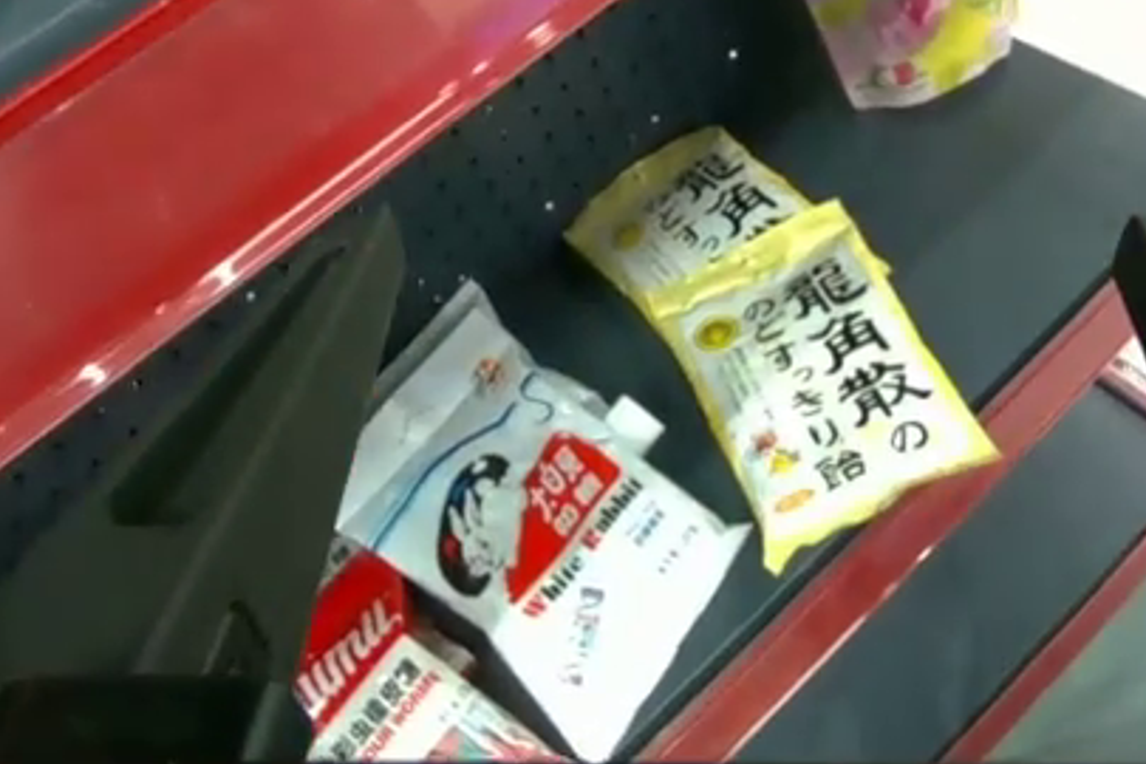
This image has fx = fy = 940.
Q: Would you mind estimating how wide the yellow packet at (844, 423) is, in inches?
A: 5 inches
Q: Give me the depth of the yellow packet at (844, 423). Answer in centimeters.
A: 50 centimeters
